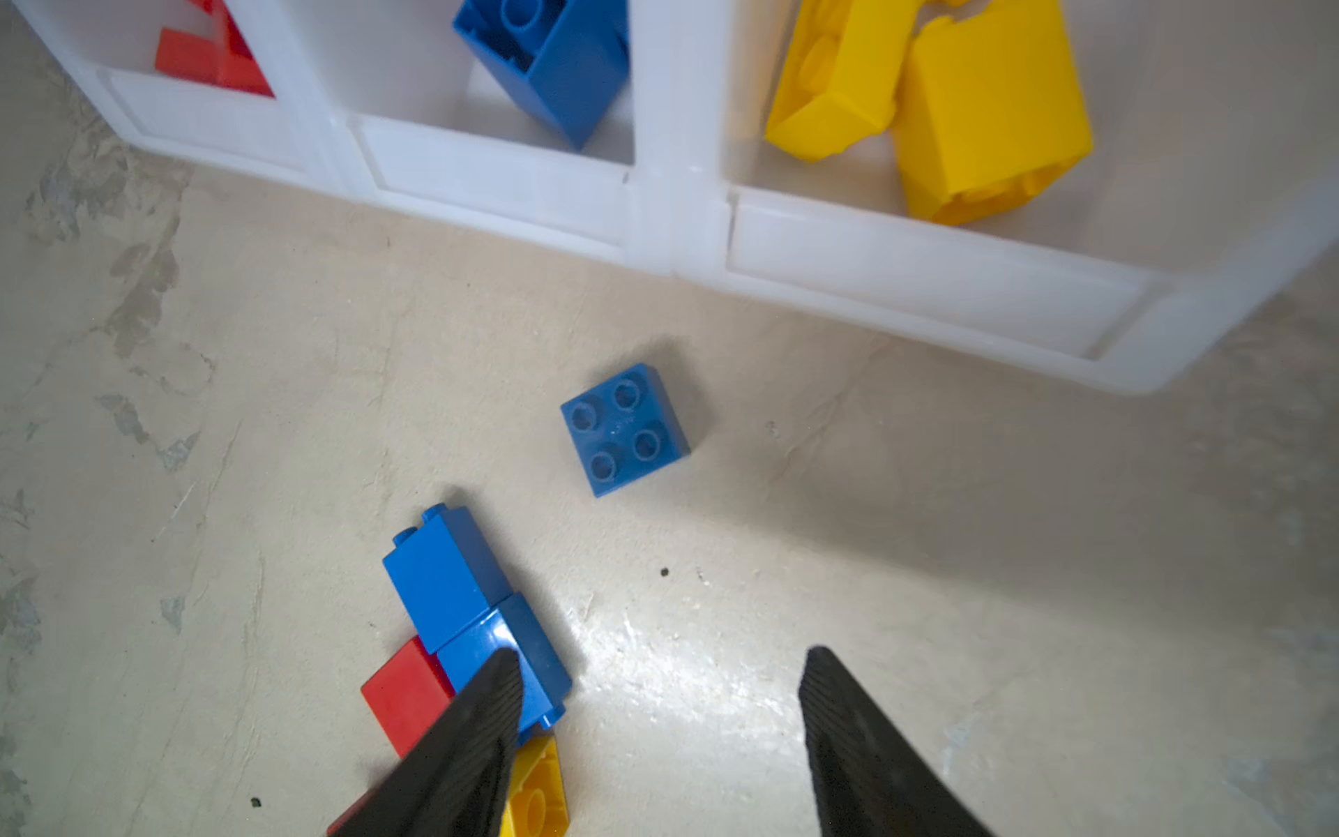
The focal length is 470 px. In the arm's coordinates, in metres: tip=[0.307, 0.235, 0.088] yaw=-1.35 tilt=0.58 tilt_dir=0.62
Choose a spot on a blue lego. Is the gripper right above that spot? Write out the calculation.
Blue lego: at (625, 431)
Spot straight below the gripper: (711, 576)
Gap right in the image: about -0.024 m
Gap up in the image: about 0.048 m
Image right, in the arm's axes = (cos(yaw), sin(yaw)) = (cos(-1.35), sin(-1.35)) = (0.219, -0.976)
Image up, in the arm's axes = (-sin(yaw), cos(yaw)) = (0.976, 0.219)
Move = gap right * image right + gap up * image up = -0.024 * (0.219, -0.976) + 0.048 * (0.976, 0.219) = (0.042, 0.034) m
Goal = tip + move = (0.307, 0.235) + (0.042, 0.034) = (0.349, 0.269) m
Length of the move = sqrt(0.042^2 + 0.034^2) = 0.054 m
Lined up (within 0.02 m)? 0.054 >= 0.02, so no
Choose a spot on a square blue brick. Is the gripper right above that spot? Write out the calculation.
Square blue brick: at (448, 579)
Spot straight below the gripper: (711, 576)
Gap right in the image: about -0.097 m
Gap up in the image: about -0.003 m
Image right, in the arm's axes = (cos(yaw), sin(yaw)) = (cos(-1.35), sin(-1.35)) = (0.219, -0.976)
Image up, in the arm's axes = (-sin(yaw), cos(yaw)) = (0.976, 0.219)
Move = gap right * image right + gap up * image up = -0.097 * (0.219, -0.976) + (-0.003) * (0.976, 0.219) = (-0.024, 0.094) m
Goal = tip + move = (0.307, 0.235) + (-0.024, 0.094) = (0.283, 0.329) m
Length of the move = sqrt((-0.024)^2 + 0.094^2) = 0.097 m
Lined up (within 0.02 m)? 0.097 >= 0.02, so no
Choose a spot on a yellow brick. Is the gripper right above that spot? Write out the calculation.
Yellow brick: at (992, 132)
Spot straight below the gripper: (711, 576)
Gap right in the image: about 0.078 m
Gap up in the image: about 0.116 m
Image right, in the arm's axes = (cos(yaw), sin(yaw)) = (cos(-1.35), sin(-1.35)) = (0.219, -0.976)
Image up, in the arm's axes = (-sin(yaw), cos(yaw)) = (0.976, 0.219)
Move = gap right * image right + gap up * image up = 0.078 * (0.219, -0.976) + 0.116 * (0.976, 0.219) = (0.130, -0.051) m
Goal = tip + move = (0.307, 0.235) + (0.130, -0.051) = (0.437, 0.184) m
Length of the move = sqrt(0.130^2 + (-0.051)^2) = 0.140 m
Lined up (within 0.02 m)? 0.140 >= 0.02, so no
